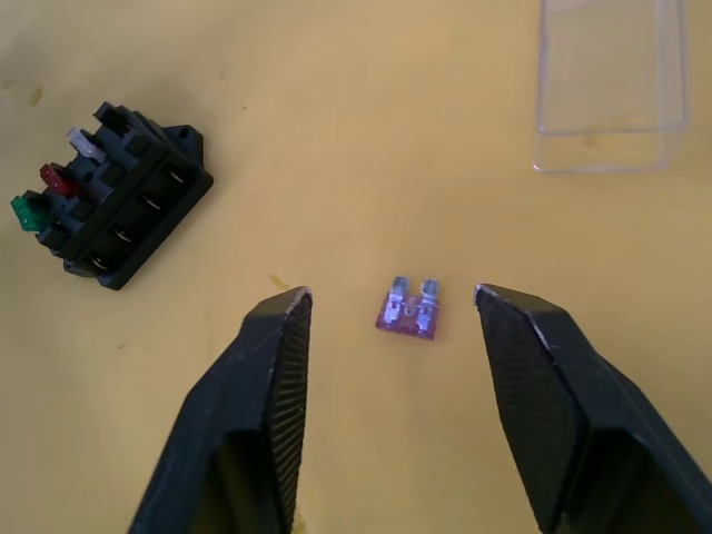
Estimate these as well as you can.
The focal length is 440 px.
In this image, the depth of the purple fuse at (411, 310) is roughly 5.2in.
Point (633, 167) lies at roughly 5.0in from the camera.
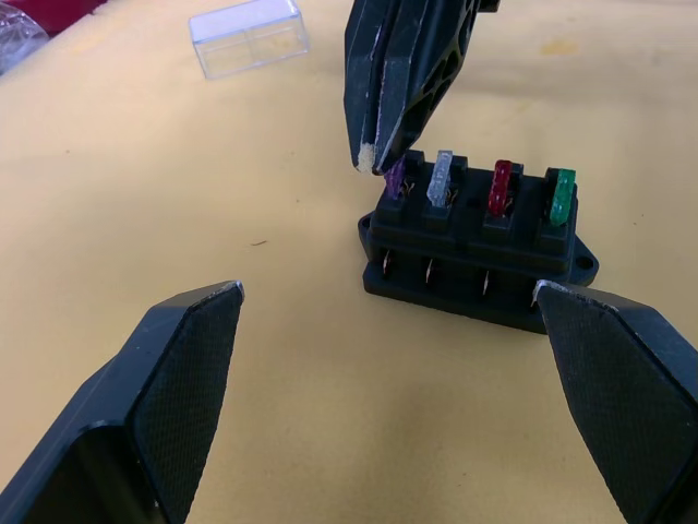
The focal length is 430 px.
In this image, the depth of point (536, 110) is roughly 7.9in.
Point (305, 187) lies at roughly 7.4in from the camera.
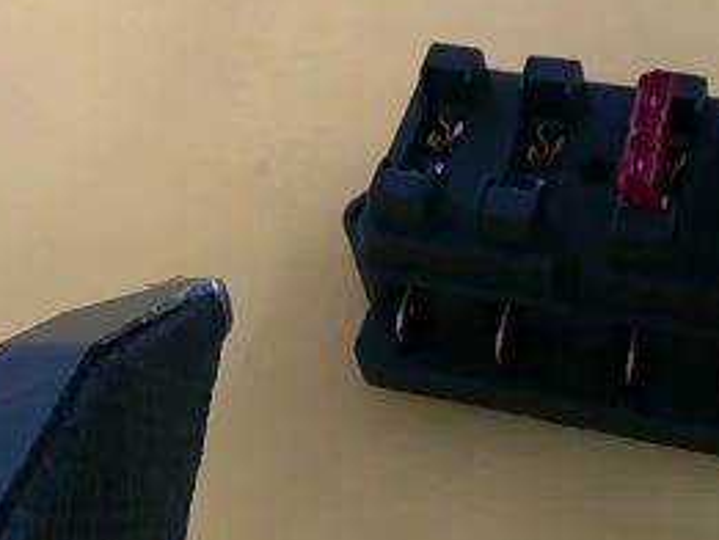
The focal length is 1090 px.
In this image, the depth of the red fuse at (659, 141) is roughly 5.2in.
Point (95, 166) lies at roughly 8.0in from the camera.
